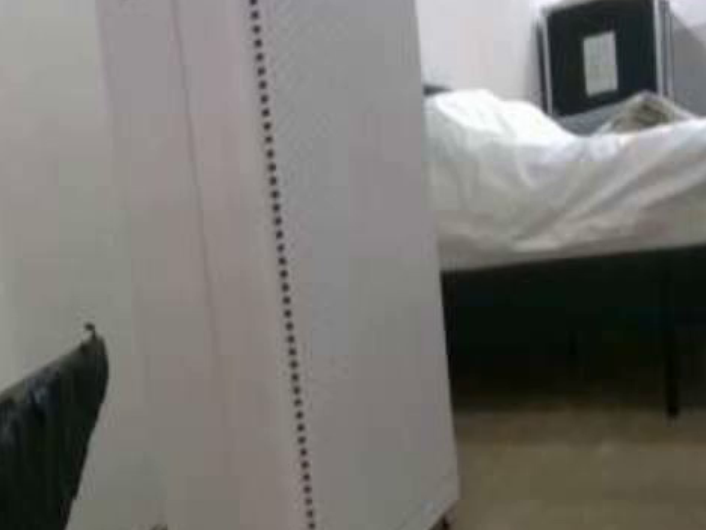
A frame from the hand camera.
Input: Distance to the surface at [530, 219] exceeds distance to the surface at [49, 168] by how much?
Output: 53 cm
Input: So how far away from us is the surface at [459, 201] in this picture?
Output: 200 cm
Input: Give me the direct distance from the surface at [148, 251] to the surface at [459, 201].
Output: 109 cm
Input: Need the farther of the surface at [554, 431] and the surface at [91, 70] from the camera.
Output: The surface at [554, 431]
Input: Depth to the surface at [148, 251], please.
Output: 109 cm
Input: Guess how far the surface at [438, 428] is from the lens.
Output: 138 cm
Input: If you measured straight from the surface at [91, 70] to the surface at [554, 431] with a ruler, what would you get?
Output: 127 cm
